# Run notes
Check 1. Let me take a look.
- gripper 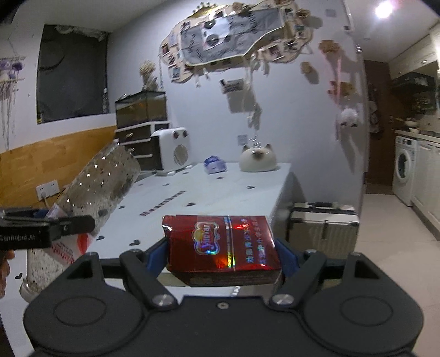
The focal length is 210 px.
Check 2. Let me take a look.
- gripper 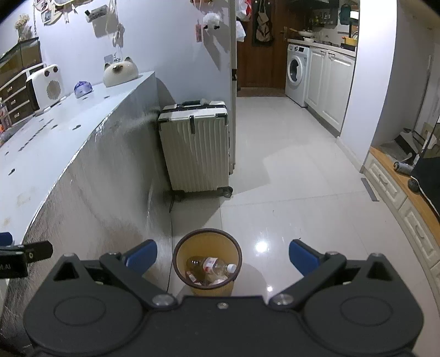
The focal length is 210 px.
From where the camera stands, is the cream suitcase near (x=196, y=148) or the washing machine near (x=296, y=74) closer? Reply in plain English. Between the cream suitcase near (x=196, y=148) and the washing machine near (x=296, y=74), the one more in the foreground is the cream suitcase.
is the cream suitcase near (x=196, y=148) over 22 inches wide No
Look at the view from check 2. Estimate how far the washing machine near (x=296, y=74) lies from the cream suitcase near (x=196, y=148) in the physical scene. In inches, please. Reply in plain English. The estimated distance from the washing machine near (x=296, y=74) to the cream suitcase near (x=196, y=148) is 85 inches.
